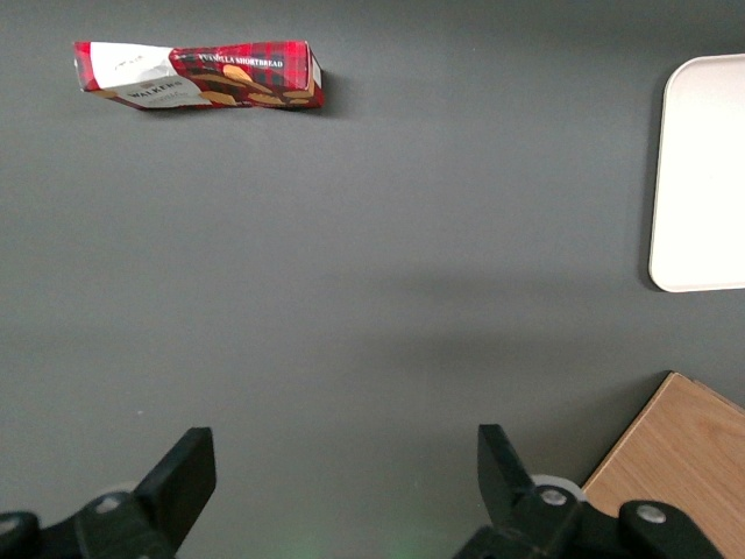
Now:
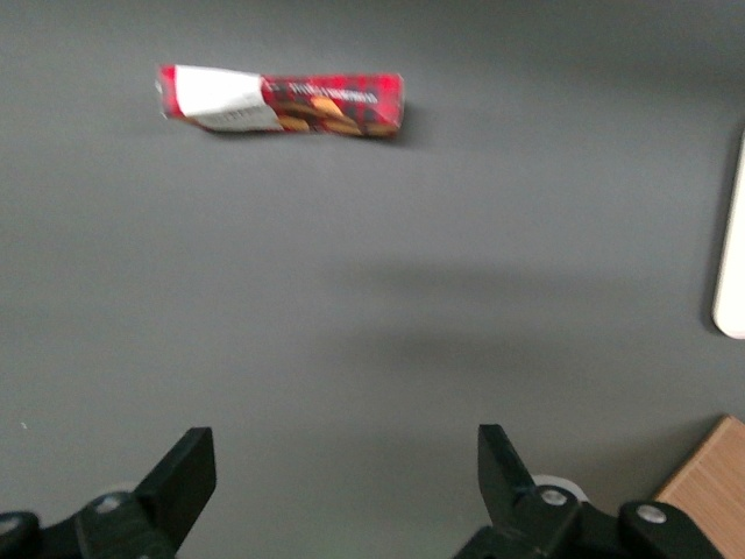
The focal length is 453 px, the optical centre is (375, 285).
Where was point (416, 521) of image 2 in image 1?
[372, 488]
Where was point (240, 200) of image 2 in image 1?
[177, 177]
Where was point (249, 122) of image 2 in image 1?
[174, 97]
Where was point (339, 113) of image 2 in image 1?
[249, 80]
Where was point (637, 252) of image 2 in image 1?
[570, 211]
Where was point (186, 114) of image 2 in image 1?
[105, 89]
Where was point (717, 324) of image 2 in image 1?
[654, 279]
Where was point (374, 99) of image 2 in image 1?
[279, 64]
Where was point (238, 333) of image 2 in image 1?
[184, 308]
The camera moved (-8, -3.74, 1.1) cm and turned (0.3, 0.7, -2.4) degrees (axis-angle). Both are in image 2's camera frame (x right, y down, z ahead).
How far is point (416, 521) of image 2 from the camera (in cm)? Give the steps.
Same point in image 1: (372, 488)
Lens distortion: small
Corrected for the turn = (372, 488) rotated by (-0.3, -0.7, 2.4) degrees = (358, 490)
Parallax in x = 358 - 416 = -58 px
Pixels from centre = 358 - 375 = -17 px
Depth = (focal length * move right - pixels from centre * move ahead) / parallax = (453 * (-8) - (-17) * 1.1) / (-58) = (-3624 - (-18.7)) / (-58) = -3605.3 / (-58) = 62.2 cm
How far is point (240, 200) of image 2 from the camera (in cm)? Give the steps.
Same point in image 1: (177, 177)
Lens distortion: small
Corrected for the turn = (177, 177) rotated by (-0.3, -0.7, 2.4) degrees = (175, 171)
Parallax in x = 175 - 240 = -65 px
Pixels from centre = 175 - 375 = -200 px
Depth = (focal length * move right - pixels from centre * move ahead) / parallax = (453 * (-8) - (-200) * 1.1) / (-65) = (-3624 - (-220)) / (-65) = -3404 / (-65) = 52.4 cm
